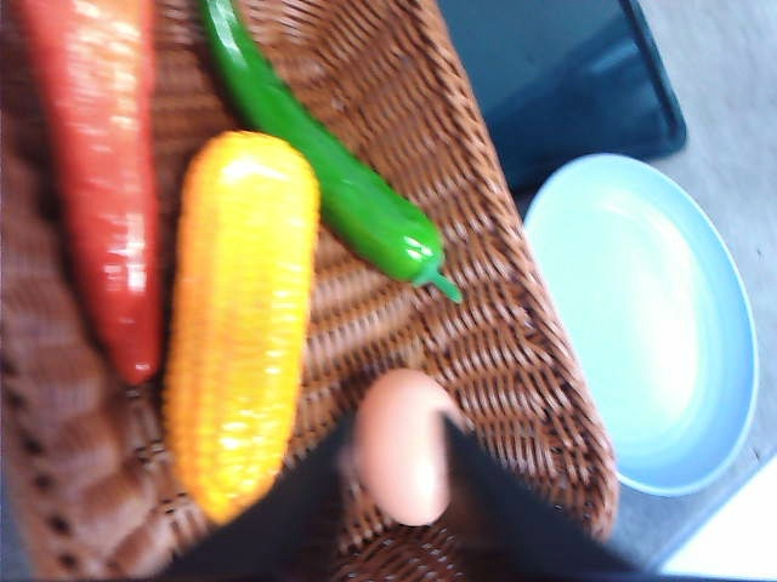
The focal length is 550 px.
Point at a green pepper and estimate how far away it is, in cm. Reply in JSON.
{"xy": [339, 182], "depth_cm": 23.3}
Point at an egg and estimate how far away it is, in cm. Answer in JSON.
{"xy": [402, 446], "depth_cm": 20.5}
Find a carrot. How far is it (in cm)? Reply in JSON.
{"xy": [105, 182], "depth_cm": 18.3}
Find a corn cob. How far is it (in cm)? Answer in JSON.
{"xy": [238, 320], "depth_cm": 18.0}
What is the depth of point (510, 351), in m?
0.24
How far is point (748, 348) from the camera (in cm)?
38.7
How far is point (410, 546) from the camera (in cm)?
23.0
